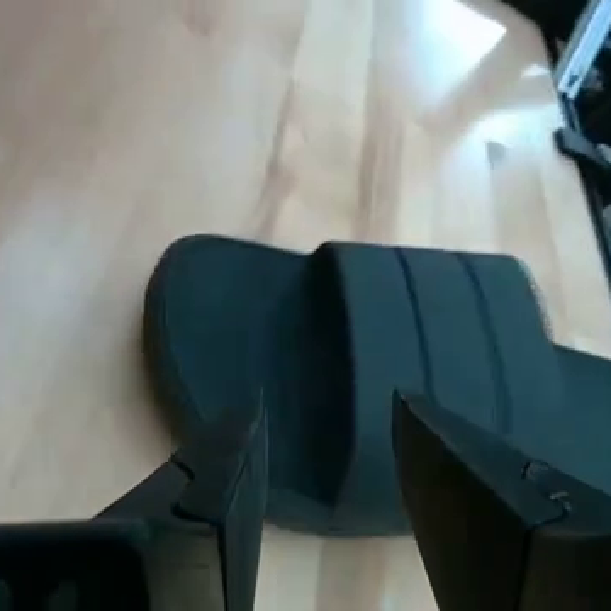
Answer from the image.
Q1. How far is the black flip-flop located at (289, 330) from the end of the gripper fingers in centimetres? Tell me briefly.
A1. About 7.8 centimetres from the black flip-flop.

